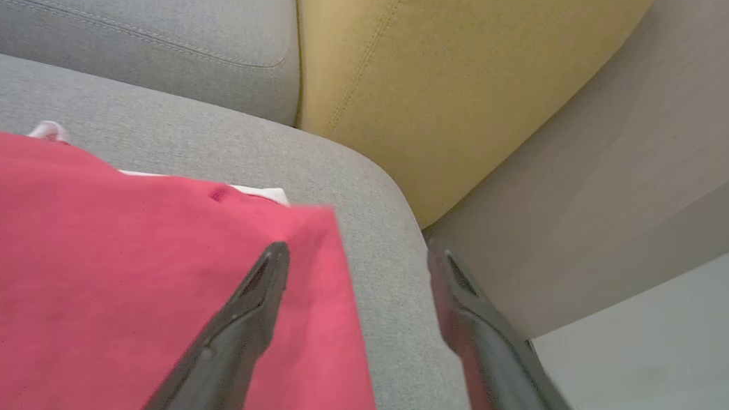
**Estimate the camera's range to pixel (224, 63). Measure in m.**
~0.408m

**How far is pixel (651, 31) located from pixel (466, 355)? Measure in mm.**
~511mm

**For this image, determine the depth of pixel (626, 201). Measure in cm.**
~43.0cm

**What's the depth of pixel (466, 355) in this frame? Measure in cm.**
~7.6cm

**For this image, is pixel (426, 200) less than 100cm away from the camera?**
Yes

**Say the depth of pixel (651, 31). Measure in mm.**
~406mm

